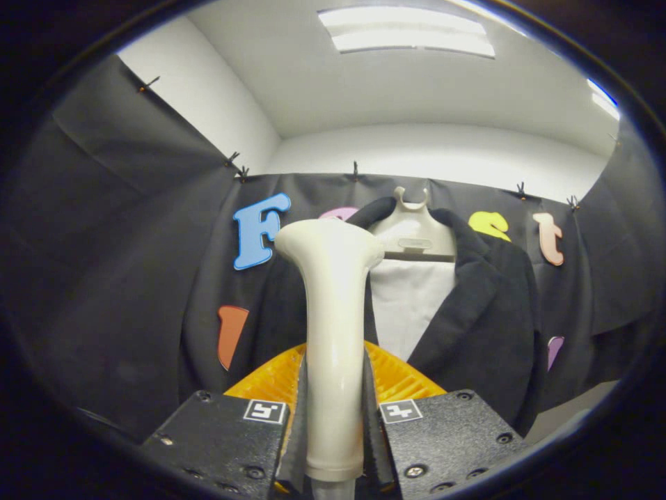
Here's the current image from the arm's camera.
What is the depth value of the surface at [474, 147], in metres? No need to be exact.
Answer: 1.24 m
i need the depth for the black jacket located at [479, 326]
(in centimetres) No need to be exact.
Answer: 19 cm
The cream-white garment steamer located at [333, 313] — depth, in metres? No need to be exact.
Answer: 0.12 m
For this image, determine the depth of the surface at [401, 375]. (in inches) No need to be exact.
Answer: 4 in
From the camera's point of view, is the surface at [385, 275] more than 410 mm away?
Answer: nope
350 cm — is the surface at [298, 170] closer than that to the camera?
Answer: yep
